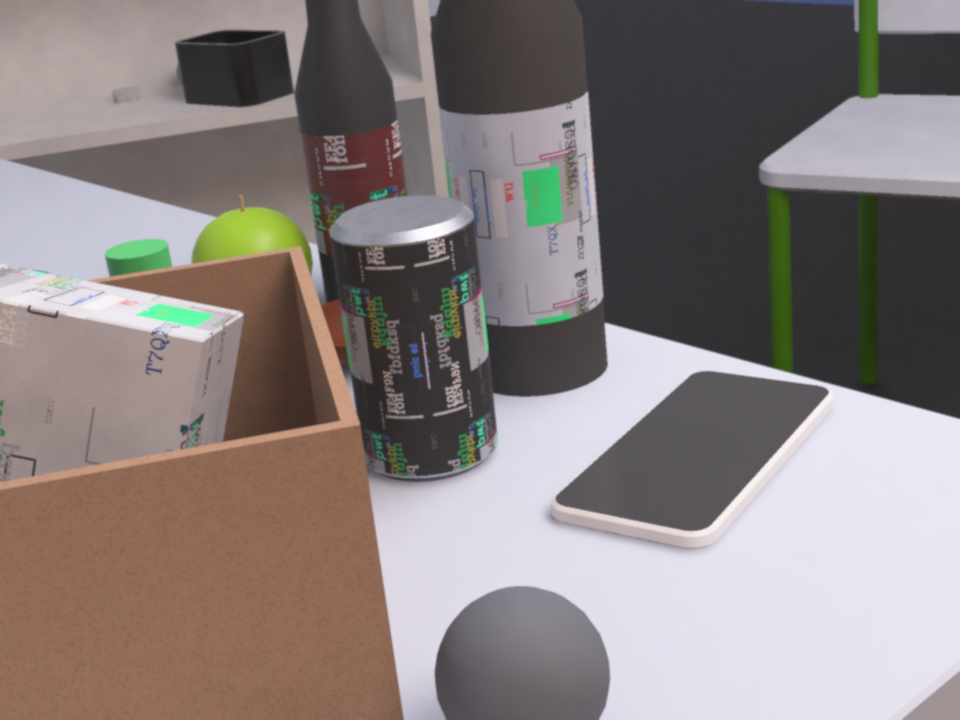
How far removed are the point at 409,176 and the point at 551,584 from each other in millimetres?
1468

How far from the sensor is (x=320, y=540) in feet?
1.475

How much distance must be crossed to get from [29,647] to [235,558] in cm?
6.9

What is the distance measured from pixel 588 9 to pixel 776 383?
5.629 meters

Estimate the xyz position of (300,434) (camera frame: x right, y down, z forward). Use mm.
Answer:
(-55, 23, 436)

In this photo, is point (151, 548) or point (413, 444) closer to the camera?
point (151, 548)

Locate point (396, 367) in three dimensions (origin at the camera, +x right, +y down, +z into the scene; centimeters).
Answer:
(-3.8, 0.3, 63.9)

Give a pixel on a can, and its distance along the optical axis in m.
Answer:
[416, 336], 0.633 m

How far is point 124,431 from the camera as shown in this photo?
0.469 m

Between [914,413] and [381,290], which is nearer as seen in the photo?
[381,290]

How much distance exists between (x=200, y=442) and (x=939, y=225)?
106.22 inches

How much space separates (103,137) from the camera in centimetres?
168.5

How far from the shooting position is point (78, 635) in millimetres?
444

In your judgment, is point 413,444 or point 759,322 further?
point 759,322

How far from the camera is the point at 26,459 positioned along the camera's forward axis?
47.1 cm

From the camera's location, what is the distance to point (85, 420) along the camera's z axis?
0.468 metres

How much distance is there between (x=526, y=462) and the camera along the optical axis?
672 mm

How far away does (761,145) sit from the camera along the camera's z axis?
370.7 centimetres
